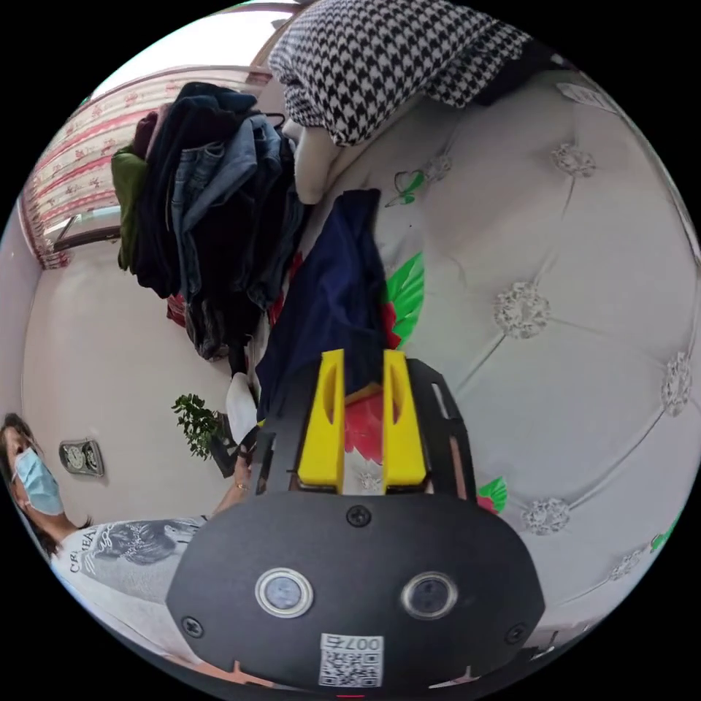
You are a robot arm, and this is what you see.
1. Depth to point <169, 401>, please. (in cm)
Approximately 122.3 cm.
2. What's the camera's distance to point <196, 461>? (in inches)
The camera is 48.3 in from point <196, 461>.
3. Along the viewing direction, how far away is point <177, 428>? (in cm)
It's 120.8 cm away.
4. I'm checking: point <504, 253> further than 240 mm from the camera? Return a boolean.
False
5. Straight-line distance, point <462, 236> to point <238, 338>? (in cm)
That's roughly 86.1 cm.
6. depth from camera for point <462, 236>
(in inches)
That's 5.0 in.
